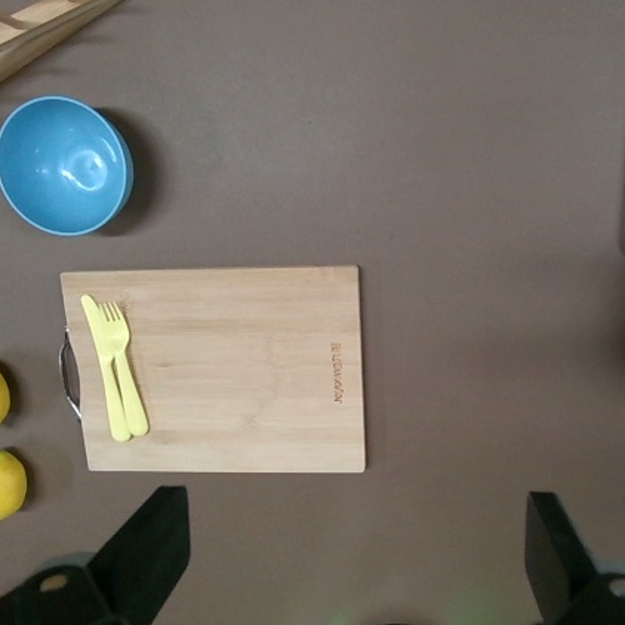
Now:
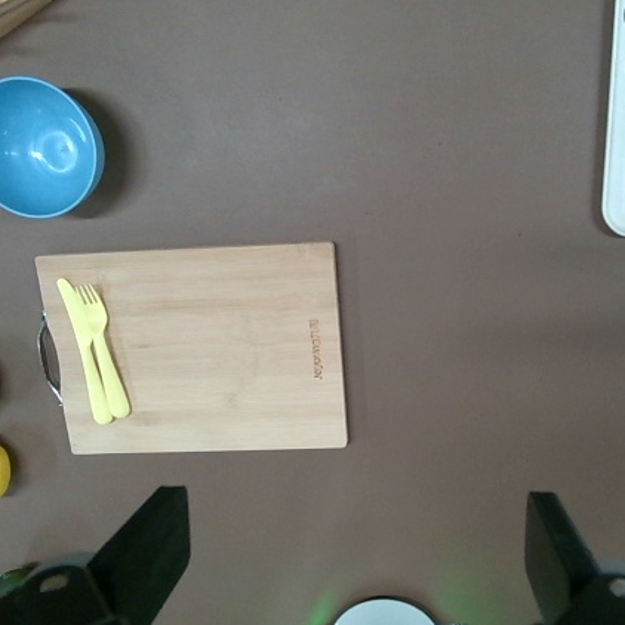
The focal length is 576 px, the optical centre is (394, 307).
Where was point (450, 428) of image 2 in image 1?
[470, 456]
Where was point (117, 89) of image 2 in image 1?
[148, 110]
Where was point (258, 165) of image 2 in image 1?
[285, 187]
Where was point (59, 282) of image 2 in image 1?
[83, 298]
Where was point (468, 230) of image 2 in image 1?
[494, 257]
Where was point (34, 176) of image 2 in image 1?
[64, 194]
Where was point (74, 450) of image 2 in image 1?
[91, 467]
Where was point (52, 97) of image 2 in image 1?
[85, 116]
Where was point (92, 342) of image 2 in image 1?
[113, 359]
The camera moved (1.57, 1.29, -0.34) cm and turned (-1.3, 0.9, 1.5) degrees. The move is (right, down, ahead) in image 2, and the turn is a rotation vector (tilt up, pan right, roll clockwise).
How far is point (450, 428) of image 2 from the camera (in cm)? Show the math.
In image 1: (470, 456)
Lens distortion: small
With the camera's turn undone = (470, 456) rotated by (1.3, -0.9, -1.5) degrees = (464, 440)
Disparity in x = 464 - 450 = 14 px
Pixels from centre = 464 - 394 = 70 px
Depth = (focal length * move right - pixels from centre * move ahead) / disparity = (576 * 1.57 - 70 * (-0.34)) / 14 = (904.32 - (-23.8)) / 14 = 928.12 / 14 = 66.3 cm
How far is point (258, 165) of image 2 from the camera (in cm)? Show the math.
In image 1: (285, 187)
Lens distortion: small
With the camera's turn undone = (285, 187) rotated by (1.3, -0.9, -1.5) degrees = (272, 176)
Disparity in x = 272 - 258 = 14 px
Pixels from centre = 272 - 394 = -122 px
Depth = (focal length * move right - pixels from centre * move ahead) / disparity = (576 * 1.57 - (-122) * (-0.34)) / 14 = (904.32 - 41.48) / 14 = 862.84 / 14 = 61.6 cm
